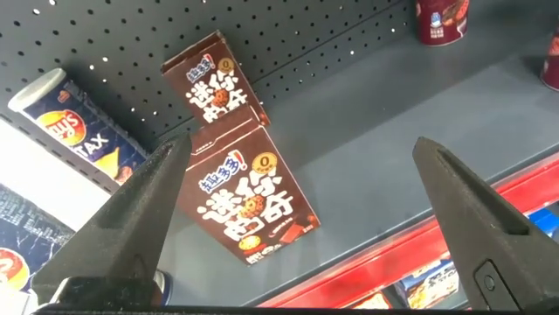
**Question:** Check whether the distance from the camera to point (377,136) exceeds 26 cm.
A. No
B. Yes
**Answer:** B

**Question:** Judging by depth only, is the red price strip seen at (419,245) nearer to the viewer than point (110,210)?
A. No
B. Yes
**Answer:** A

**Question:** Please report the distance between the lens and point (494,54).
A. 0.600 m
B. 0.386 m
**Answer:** B

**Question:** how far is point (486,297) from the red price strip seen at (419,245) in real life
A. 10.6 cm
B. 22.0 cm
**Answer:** B

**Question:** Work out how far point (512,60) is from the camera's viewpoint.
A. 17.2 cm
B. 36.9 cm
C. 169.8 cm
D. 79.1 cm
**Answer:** B

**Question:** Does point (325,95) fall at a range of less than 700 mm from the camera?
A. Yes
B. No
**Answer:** A

